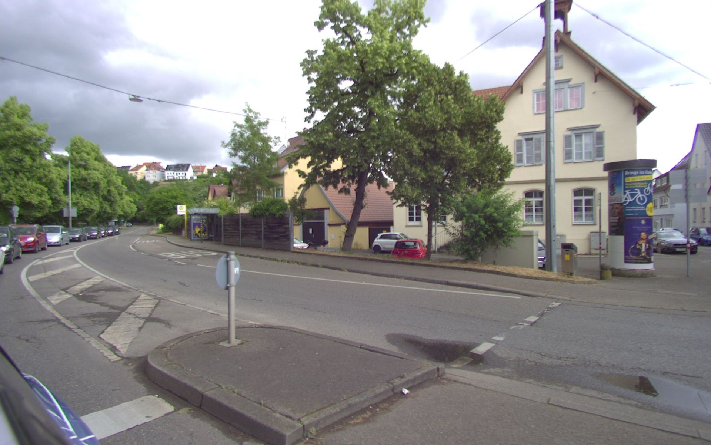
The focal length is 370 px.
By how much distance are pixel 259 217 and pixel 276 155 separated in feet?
14.4

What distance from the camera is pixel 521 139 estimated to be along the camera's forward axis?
2363 cm

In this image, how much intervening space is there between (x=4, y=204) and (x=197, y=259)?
37719 mm

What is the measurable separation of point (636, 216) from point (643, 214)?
0.70 feet

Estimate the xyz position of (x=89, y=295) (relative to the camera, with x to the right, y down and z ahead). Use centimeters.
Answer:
(-582, 162, 826)

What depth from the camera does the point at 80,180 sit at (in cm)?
5687

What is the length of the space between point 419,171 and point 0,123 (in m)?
53.1

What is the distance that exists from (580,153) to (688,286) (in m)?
14.1

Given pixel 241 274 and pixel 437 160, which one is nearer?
pixel 241 274

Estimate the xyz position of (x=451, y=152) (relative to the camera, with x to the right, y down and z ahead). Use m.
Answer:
(3.31, -2.16, 12.00)

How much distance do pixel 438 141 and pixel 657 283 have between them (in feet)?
26.1

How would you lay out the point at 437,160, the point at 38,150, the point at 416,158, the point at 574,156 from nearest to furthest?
1. the point at 416,158
2. the point at 437,160
3. the point at 574,156
4. the point at 38,150

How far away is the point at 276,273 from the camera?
40.5 ft

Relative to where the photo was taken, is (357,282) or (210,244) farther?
(210,244)

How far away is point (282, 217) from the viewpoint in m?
19.5

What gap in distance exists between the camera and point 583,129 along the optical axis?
2222 cm

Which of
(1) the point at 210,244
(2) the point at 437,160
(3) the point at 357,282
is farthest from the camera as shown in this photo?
(1) the point at 210,244

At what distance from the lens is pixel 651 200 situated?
13.2 metres

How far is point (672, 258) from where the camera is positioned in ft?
60.8

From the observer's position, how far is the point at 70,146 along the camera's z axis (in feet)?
190

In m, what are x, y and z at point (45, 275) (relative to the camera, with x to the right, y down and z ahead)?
(-9.70, 1.69, 11.78)

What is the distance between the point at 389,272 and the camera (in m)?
11.2

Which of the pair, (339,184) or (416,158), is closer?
(416,158)
